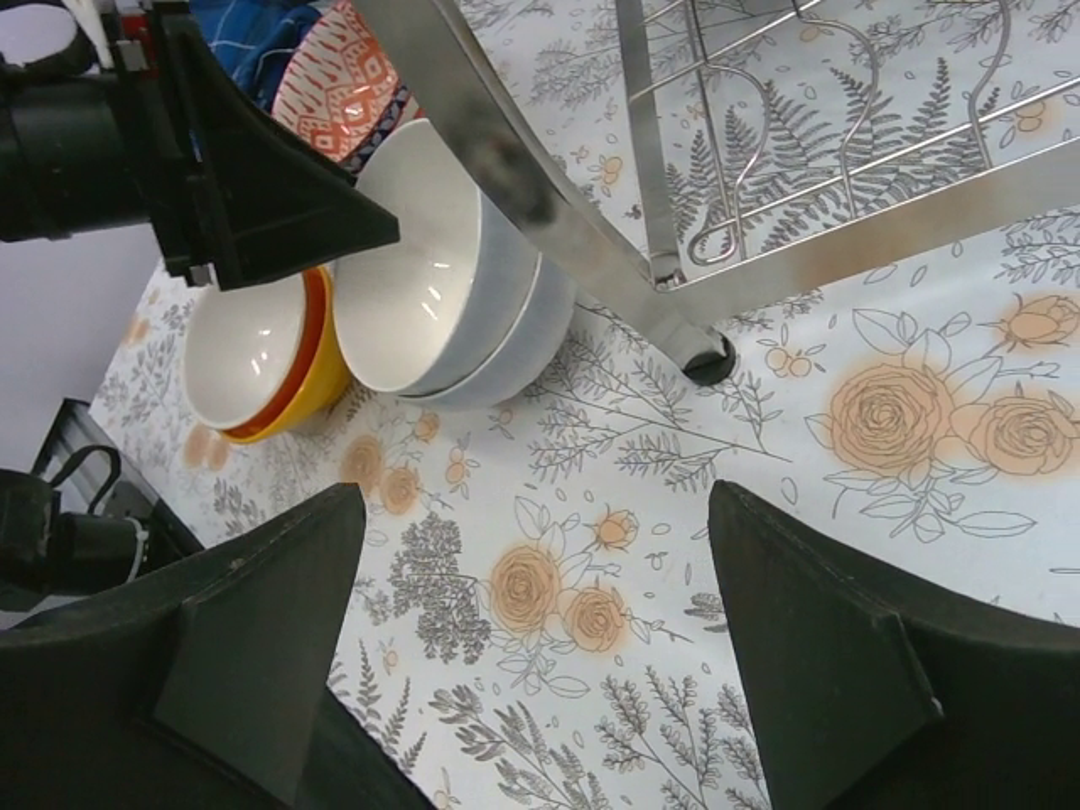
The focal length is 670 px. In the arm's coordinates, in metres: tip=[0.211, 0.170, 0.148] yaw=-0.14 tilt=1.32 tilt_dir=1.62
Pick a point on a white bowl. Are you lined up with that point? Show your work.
White bowl: at (426, 304)
Spot straight below the gripper: (747, 571)
Offset right in the picture ≈ -0.123 m
Offset up in the picture ≈ 0.131 m
Picture right, in the arm's axes = (cos(yaw), sin(yaw)) = (cos(-0.14), sin(-0.14)) = (0.990, -0.140)
Picture up, in the arm's axes = (-sin(yaw), cos(yaw)) = (0.140, 0.990)
Move = offset right · picture right + offset up · picture up = -0.123 · (0.990, -0.140) + 0.131 · (0.140, 0.990) = (-0.103, 0.147) m
New position = tip + move = (0.211, 0.170) + (-0.103, 0.147) = (0.108, 0.317) m
Length of the move = √((-0.103)² + 0.147²) = 0.179 m
Lined up (within 0.02 m)? 0.179 ≥ 0.02, so no
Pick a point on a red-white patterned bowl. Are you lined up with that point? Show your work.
Red-white patterned bowl: at (343, 100)
Spot straight below the gripper: (747, 571)
Offset right in the picture ≈ -0.205 m
Offset up in the picture ≈ 0.309 m
Picture right, in the arm's axes = (cos(yaw), sin(yaw)) = (cos(-0.14), sin(-0.14)) = (0.990, -0.140)
Picture up, in the arm's axes = (-sin(yaw), cos(yaw)) = (0.140, 0.990)
Move = offset right · picture right + offset up · picture up = -0.205 · (0.990, -0.140) + 0.309 · (0.140, 0.990) = (-0.160, 0.335) m
New position = tip + move = (0.211, 0.170) + (-0.160, 0.335) = (0.051, 0.505) m
Length of the move = √((-0.160)² + 0.335²) = 0.371 m
Lined up (within 0.02 m)? 0.371 ≥ 0.02, so no
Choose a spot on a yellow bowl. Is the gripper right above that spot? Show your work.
Yellow bowl: at (328, 378)
Spot straight below the gripper: (747, 571)
Offset right in the picture ≈ -0.225 m
Offset up in the picture ≈ 0.127 m
Picture right, in the arm's axes = (cos(yaw), sin(yaw)) = (cos(-0.14), sin(-0.14)) = (0.990, -0.140)
Picture up, in the arm's axes = (-sin(yaw), cos(yaw)) = (0.140, 0.990)
Move = offset right · picture right + offset up · picture up = -0.225 · (0.990, -0.140) + 0.127 · (0.140, 0.990) = (-0.205, 0.157) m
New position = tip + move = (0.211, 0.170) + (-0.205, 0.157) = (0.006, 0.327) m
Length of the move = √((-0.205)² + 0.157²) = 0.258 m
Lined up (within 0.02 m)? 0.258 ≥ 0.02, so no
